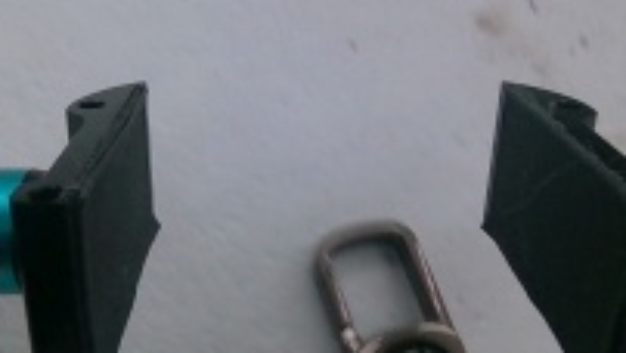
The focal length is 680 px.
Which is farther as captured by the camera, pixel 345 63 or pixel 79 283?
pixel 345 63

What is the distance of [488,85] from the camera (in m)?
0.168

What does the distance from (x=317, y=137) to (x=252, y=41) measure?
3.0 cm

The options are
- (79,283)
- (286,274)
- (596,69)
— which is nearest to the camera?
(79,283)

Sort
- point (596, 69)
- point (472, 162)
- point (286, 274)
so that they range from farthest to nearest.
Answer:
point (596, 69) > point (472, 162) > point (286, 274)

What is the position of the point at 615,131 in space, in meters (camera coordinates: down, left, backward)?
(-0.011, -0.073, -0.169)

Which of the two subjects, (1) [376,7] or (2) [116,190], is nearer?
(2) [116,190]

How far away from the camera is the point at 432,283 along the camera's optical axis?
0.137 metres

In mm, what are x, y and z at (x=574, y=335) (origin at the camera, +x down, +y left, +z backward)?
(20, -32, -88)

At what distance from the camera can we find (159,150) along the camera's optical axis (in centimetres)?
14.2

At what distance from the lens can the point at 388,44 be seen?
16.9cm

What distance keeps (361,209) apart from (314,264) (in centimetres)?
1.7

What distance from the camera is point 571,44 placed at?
0.181 m

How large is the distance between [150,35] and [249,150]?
0.126 feet

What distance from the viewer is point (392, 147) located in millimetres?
154

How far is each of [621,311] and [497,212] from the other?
0.034 metres

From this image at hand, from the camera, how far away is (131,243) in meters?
0.092

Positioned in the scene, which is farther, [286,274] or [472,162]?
[472,162]

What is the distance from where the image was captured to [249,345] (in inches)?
4.99

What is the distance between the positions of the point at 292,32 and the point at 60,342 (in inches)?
4.26

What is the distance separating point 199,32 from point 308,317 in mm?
73

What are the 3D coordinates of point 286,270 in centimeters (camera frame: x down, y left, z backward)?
(1.8, 0.5, -13.5)

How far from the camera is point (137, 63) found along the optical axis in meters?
0.152
